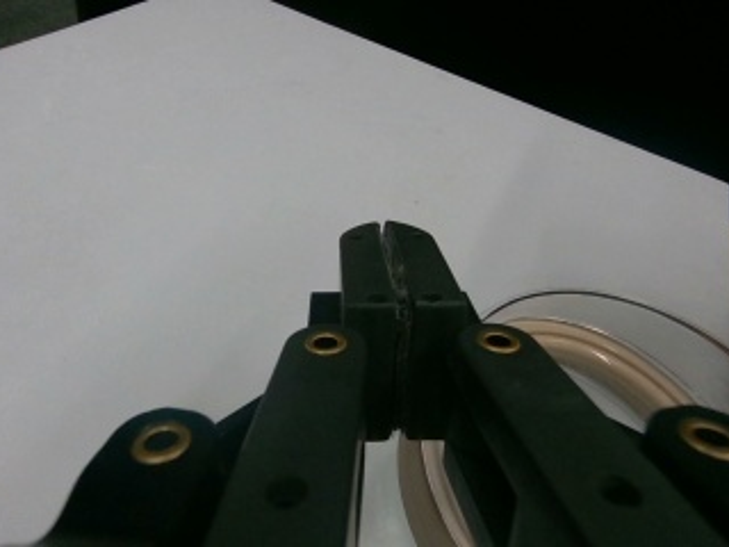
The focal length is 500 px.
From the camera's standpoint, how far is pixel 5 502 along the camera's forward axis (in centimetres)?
15.8

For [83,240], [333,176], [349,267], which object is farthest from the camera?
[333,176]

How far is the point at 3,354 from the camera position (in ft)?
0.625

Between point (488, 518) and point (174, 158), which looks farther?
point (174, 158)

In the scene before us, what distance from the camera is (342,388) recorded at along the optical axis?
66mm

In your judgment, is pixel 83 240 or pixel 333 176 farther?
pixel 333 176

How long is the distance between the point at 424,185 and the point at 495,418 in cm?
27.9

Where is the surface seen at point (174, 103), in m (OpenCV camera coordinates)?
(-0.131, -0.117, 0.334)

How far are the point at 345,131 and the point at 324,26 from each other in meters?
0.180

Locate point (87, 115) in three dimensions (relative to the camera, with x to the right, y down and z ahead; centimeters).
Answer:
(-17.5, -10.0, 30.5)

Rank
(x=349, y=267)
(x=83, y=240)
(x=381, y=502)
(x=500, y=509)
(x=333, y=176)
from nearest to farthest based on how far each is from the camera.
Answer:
(x=500, y=509) → (x=349, y=267) → (x=381, y=502) → (x=83, y=240) → (x=333, y=176)

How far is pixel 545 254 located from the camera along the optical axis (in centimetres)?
31.0

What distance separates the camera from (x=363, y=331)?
85 mm

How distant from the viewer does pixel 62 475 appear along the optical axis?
16.7 centimetres

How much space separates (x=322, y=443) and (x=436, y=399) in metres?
0.035

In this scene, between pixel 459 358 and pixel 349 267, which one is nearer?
pixel 459 358

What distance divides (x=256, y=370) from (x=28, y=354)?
91 millimetres

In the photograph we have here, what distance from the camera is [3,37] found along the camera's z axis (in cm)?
157.8

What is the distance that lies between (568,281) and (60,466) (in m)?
0.269

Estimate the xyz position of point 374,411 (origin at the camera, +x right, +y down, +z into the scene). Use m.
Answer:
(0.002, 0.024, 0.087)

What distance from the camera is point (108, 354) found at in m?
0.201

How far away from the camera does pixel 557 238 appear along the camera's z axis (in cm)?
32.4

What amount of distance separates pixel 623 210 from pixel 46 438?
1.218 feet
